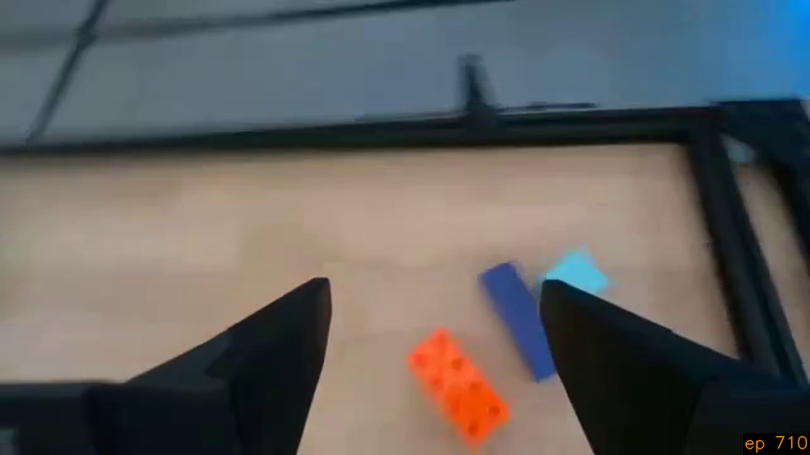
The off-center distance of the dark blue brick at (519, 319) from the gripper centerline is six centimetres to the right.
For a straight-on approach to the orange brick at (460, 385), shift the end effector two centimetres to the right and twelve centimetres down.
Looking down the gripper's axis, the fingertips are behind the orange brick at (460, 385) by ten centimetres.
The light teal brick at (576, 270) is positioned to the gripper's right.
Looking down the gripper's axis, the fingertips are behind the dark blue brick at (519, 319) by twelve centimetres.
